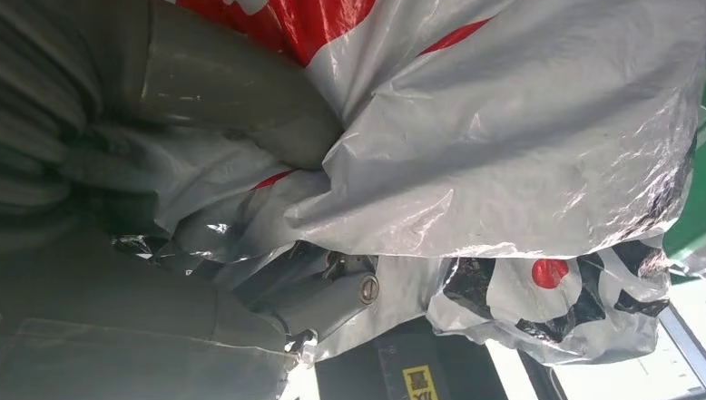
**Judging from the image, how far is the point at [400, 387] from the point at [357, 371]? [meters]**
Around 0.036 meters, point to point.

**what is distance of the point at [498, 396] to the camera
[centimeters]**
Roughly 30.7 centimeters.

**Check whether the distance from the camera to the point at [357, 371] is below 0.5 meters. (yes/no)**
Yes

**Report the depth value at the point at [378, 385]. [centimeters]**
30.4 centimeters.

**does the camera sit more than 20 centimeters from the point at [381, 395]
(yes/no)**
Yes

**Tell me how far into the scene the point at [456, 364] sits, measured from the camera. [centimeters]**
I'd estimate 31.9 centimeters.

